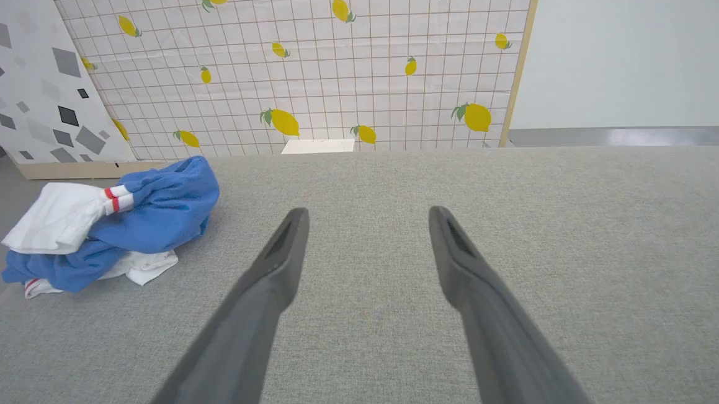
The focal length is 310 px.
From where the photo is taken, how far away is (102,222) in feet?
0.799

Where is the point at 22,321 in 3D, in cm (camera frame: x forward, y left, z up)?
(24.8, 29.8, -10.7)

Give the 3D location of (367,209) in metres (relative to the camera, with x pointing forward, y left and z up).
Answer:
(0.326, -0.008, -0.007)

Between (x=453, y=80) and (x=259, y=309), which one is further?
(x=453, y=80)

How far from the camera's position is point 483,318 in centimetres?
6.8

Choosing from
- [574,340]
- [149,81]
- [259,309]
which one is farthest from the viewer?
[149,81]

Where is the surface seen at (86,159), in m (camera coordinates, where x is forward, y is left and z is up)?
(1.072, 1.013, 0.157)

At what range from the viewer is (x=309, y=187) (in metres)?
0.369

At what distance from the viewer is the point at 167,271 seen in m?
0.279

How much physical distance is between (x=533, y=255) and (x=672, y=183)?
23.3cm

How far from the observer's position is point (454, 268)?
8.3cm

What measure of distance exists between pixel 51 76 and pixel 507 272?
1.309m

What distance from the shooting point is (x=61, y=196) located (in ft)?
0.929

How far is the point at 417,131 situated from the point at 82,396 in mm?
892

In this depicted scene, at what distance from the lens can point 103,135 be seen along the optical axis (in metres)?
0.996

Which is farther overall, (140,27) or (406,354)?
(140,27)

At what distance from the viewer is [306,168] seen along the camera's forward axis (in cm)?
41.4

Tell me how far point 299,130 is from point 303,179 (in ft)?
2.010

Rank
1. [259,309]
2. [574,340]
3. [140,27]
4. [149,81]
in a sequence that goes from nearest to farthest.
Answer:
[259,309] < [574,340] < [140,27] < [149,81]

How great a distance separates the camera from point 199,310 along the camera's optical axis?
9.57 inches

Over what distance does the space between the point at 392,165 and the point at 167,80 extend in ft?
2.724

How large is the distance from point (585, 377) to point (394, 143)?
32.60 inches

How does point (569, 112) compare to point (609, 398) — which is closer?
point (609, 398)
